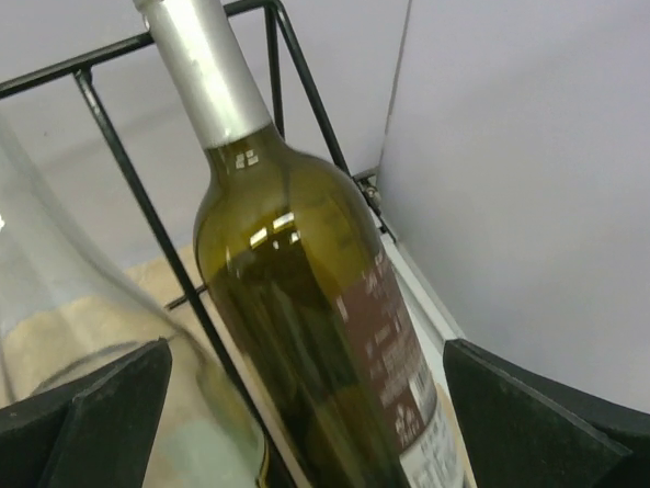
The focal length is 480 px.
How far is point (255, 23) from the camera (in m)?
0.270
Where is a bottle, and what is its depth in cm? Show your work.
Position in the image: (291, 257)
Edge pixels: (198, 264), (359, 195)
Span in the image = √((359 − 198)² + (264 − 195)²) = 175 px
Real span ≈ 6.7 cm
Distance = focal length × real span / span in the image = 480 × 6.7 / 175 = 18.4 cm
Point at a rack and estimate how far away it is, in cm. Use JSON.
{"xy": [75, 68], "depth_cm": 16.8}
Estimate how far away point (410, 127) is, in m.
0.355
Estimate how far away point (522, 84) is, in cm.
23.9
